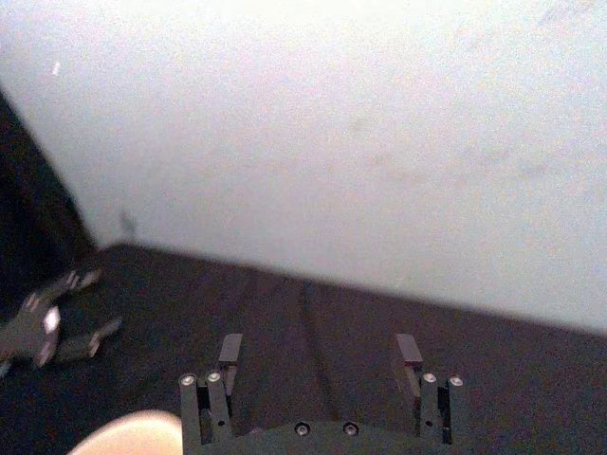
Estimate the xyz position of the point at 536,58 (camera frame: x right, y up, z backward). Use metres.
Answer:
(0.175, 0.127, -0.276)

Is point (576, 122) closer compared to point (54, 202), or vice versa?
point (576, 122)

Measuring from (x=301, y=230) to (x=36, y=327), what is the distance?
1.042 feet

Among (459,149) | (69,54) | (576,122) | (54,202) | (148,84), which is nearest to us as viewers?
(576,122)

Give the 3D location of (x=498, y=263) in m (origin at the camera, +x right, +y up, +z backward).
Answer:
(0.202, -0.036, -0.381)

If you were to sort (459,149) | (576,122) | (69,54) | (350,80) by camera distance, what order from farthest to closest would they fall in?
(69,54)
(350,80)
(459,149)
(576,122)

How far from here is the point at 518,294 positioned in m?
0.39

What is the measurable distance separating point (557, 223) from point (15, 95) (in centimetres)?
98.6

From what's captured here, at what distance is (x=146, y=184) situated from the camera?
684 millimetres

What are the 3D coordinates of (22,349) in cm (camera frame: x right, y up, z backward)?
(-26.1, -11.4, -34.6)

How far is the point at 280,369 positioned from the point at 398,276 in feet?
0.60

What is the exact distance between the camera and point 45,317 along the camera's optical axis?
37.2 cm

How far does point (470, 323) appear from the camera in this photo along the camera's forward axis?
1.310ft

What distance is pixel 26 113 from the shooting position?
80.1 cm

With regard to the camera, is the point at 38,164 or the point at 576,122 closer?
the point at 576,122

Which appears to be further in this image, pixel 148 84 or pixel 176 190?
pixel 176 190

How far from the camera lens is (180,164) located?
59.5cm

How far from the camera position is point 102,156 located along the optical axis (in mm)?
716

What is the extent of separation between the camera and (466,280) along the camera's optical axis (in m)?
0.41

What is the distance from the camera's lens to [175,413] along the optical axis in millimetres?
395

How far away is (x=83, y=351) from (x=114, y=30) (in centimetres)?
42.6

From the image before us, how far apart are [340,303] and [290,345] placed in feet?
0.28

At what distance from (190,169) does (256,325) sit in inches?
10.56
